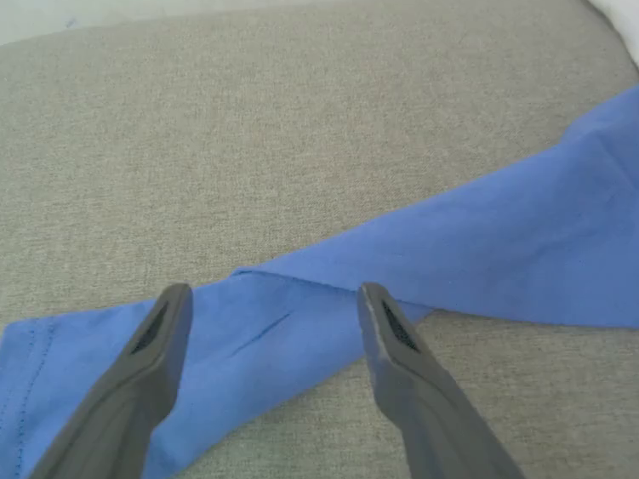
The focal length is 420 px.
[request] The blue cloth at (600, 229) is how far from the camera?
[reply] 17.1 centimetres.
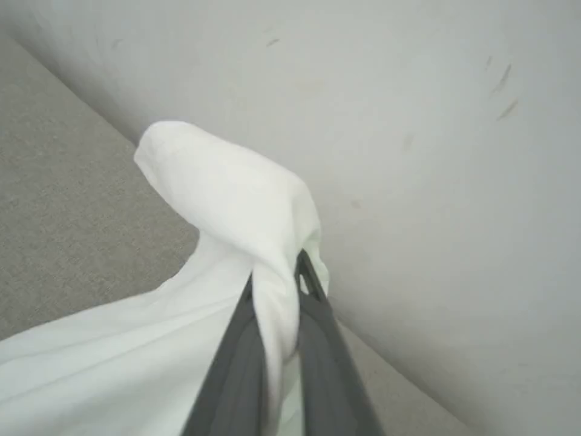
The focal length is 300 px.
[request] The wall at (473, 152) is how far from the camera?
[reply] 21.7 centimetres.
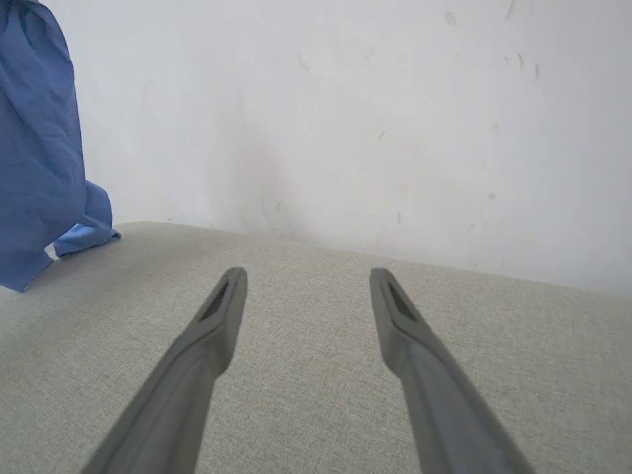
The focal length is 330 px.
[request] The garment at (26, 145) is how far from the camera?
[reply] 33.8 centimetres.
